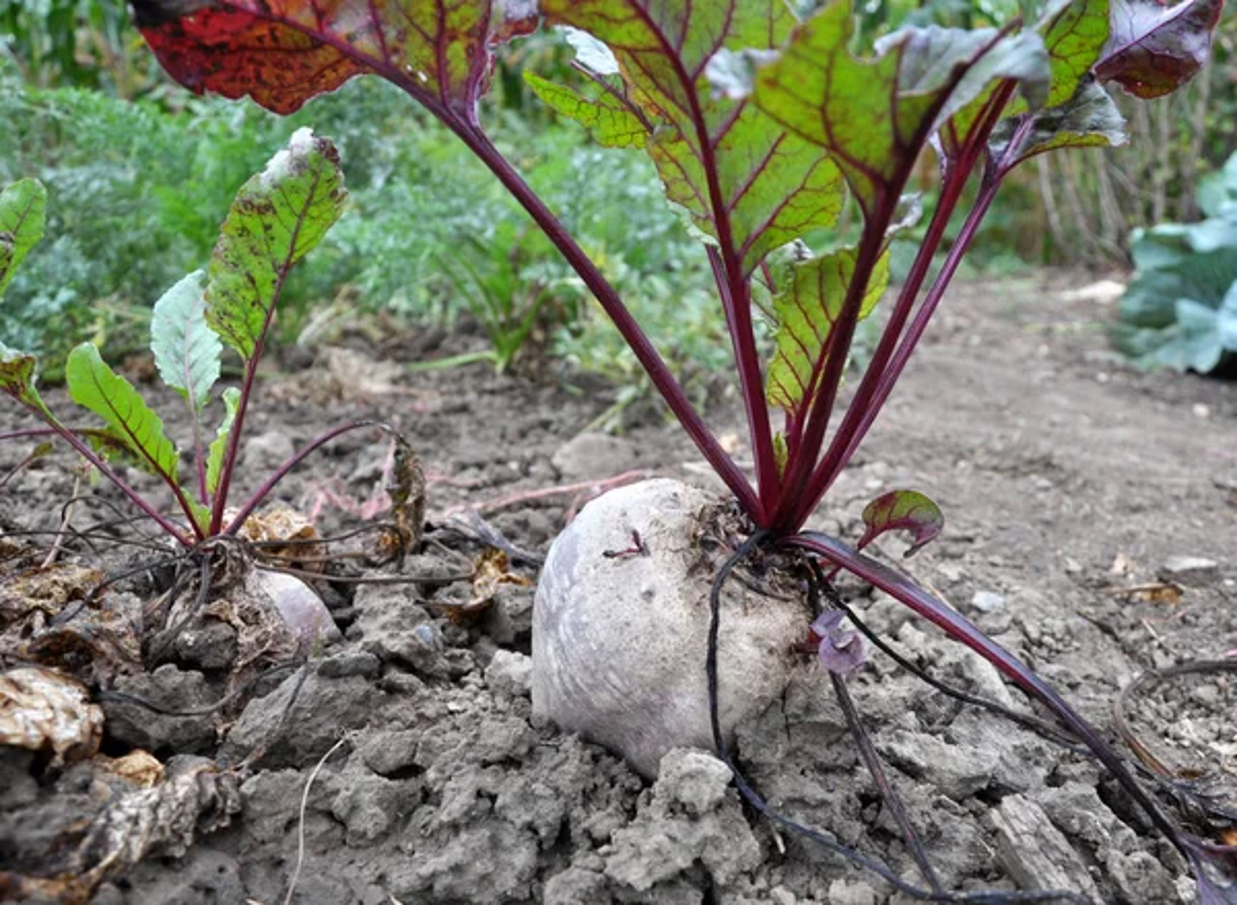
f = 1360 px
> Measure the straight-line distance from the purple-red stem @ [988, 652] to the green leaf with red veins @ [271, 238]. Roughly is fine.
12 inches
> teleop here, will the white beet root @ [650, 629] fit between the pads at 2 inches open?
no
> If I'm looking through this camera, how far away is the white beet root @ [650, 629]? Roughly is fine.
18 inches
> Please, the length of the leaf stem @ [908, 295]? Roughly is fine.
7 inches
